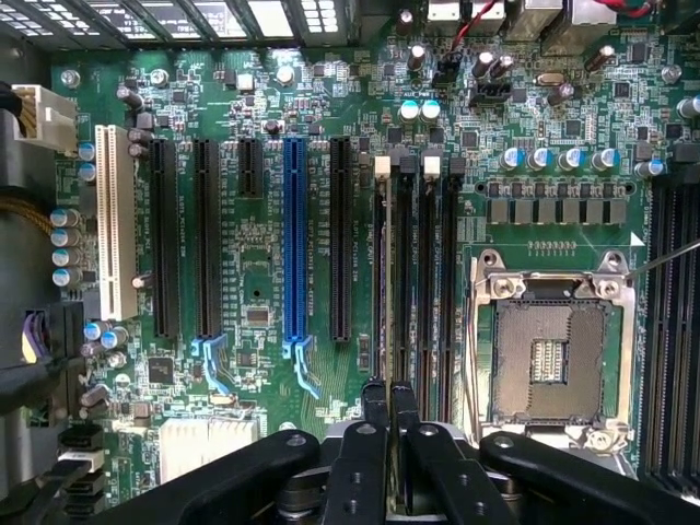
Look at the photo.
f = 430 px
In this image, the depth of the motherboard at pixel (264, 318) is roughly 20.3 cm.
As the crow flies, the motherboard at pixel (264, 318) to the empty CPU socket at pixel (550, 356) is 13.4 cm.
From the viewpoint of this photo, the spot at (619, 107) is 19.0 cm away.
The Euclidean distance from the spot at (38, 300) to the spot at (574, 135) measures 25.6 cm.
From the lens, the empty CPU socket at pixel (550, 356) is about 19.7 cm away.
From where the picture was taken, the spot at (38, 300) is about 19.7 cm away.
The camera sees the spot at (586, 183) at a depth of 19.2 cm.
